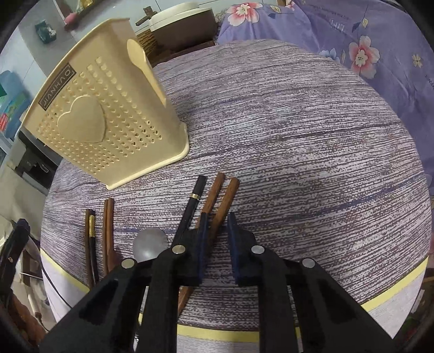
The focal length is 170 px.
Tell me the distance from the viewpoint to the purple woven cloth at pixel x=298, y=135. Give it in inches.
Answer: Around 5.9 in.
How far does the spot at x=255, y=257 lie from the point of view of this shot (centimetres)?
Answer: Its depth is about 7.2 cm.
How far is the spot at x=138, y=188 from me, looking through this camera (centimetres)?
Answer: It's 17.7 cm away.
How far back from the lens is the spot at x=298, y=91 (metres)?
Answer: Roughly 0.181 m from the viewpoint.
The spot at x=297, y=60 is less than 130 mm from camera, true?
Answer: No
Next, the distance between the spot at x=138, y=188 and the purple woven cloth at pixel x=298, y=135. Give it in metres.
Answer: About 0.182 m, straight-line.
